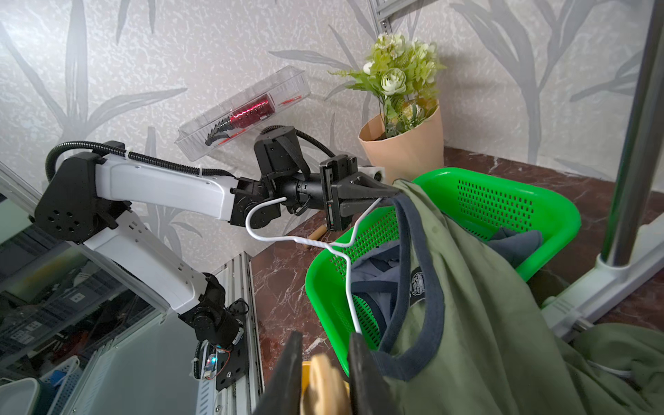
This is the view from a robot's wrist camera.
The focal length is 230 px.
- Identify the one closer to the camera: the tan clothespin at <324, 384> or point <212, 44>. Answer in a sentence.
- The tan clothespin at <324, 384> is the nearer one.
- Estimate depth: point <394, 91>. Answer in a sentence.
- It's about 0.50 m away.
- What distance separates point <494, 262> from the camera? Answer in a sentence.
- It's roughly 0.26 m from the lens.
